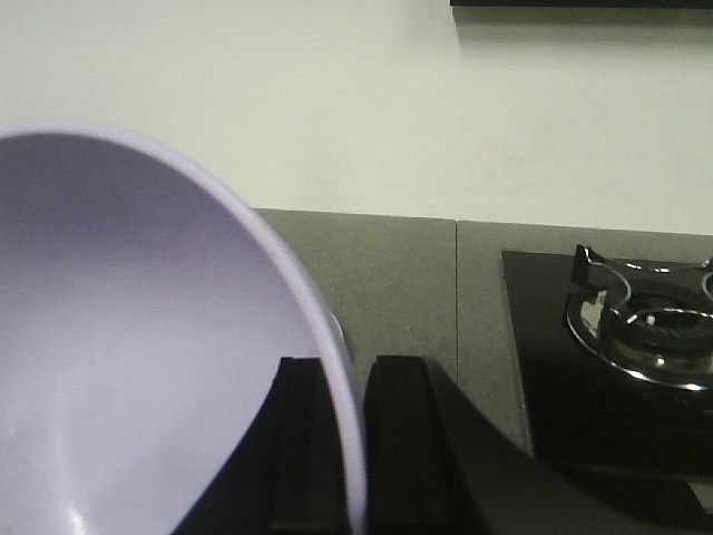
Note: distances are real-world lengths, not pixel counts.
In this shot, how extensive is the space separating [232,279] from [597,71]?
0.729 m

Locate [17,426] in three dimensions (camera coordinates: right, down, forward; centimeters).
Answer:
(-9.5, 5.0, 15.7)

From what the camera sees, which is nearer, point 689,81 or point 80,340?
point 80,340

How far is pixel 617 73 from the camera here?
732 millimetres

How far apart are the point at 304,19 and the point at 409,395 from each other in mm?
762

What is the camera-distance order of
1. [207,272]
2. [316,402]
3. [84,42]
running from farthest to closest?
[84,42] → [207,272] → [316,402]

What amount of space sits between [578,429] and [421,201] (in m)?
0.456

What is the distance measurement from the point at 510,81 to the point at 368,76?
0.198m

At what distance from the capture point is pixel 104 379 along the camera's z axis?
16.4 centimetres

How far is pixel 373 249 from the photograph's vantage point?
0.776 meters

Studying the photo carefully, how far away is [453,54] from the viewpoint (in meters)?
0.757

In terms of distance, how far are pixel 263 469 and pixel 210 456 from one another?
0.281 feet

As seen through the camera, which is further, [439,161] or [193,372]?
[439,161]

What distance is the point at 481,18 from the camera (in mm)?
732

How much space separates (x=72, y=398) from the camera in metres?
0.163

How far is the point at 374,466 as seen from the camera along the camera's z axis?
3.19 inches

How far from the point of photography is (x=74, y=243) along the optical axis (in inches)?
5.93

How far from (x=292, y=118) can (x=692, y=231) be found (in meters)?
0.610

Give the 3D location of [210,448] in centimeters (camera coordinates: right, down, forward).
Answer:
(-4.0, 5.6, 15.5)

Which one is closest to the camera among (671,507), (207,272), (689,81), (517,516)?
(517,516)

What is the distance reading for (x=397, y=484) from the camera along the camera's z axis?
0.254 feet

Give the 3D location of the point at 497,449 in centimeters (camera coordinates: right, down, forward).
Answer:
(2.1, 2.9, 8.0)
